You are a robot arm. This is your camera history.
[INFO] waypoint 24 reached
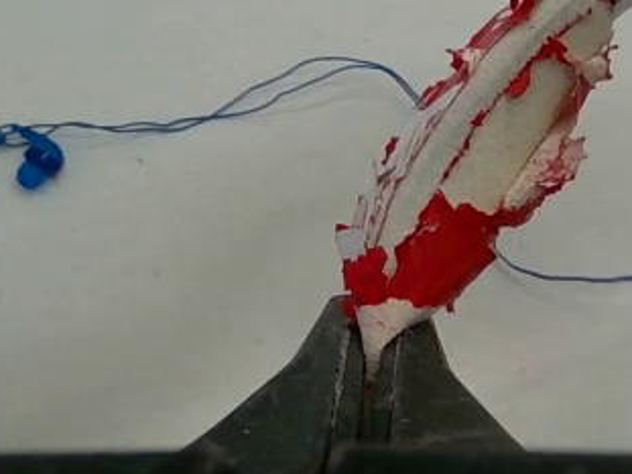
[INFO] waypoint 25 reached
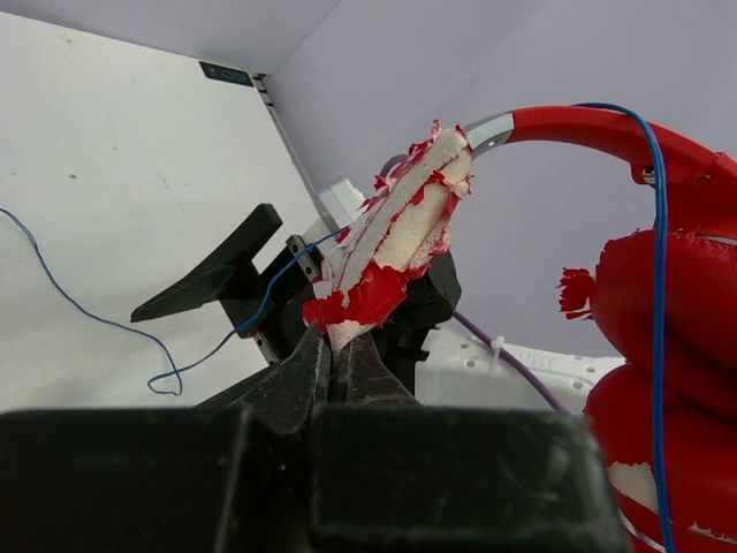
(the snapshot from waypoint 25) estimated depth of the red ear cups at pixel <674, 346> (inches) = 5.8
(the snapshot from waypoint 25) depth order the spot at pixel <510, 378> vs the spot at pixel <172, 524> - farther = spot at pixel <510, 378>
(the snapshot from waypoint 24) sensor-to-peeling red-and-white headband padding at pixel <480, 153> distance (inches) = 4.8
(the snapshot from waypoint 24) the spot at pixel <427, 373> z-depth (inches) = 4.1
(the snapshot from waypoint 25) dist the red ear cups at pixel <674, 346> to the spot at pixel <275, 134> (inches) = 30.5
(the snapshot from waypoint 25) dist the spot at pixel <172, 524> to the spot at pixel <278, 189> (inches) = 29.9
